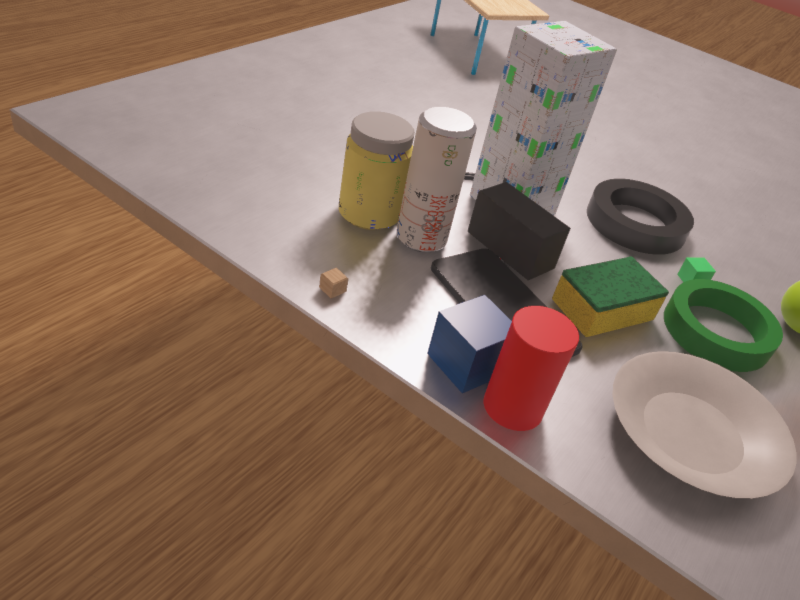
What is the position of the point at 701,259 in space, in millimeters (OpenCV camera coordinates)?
(314, -42, 727)

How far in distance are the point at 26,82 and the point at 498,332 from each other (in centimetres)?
209.5

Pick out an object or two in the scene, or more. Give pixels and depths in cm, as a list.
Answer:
- can (435,178): 63.5 cm

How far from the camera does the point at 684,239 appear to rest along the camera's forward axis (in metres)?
0.768

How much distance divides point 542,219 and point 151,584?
81.6 cm

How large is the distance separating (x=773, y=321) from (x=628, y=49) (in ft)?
2.485

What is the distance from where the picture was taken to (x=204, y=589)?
3.493ft

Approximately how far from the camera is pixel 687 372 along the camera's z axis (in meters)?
0.604

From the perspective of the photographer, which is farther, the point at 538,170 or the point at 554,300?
the point at 538,170

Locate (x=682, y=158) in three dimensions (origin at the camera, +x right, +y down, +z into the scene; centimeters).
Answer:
(38.5, -19.3, 95.4)

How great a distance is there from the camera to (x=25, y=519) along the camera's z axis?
110.1 cm

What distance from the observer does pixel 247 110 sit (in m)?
0.853

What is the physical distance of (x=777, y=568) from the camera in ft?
1.595

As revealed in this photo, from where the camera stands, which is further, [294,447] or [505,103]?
[294,447]

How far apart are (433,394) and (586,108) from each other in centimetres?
34.0

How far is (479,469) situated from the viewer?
1.318 metres

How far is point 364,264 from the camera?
26.17 inches

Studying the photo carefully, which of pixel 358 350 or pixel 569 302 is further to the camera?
pixel 569 302
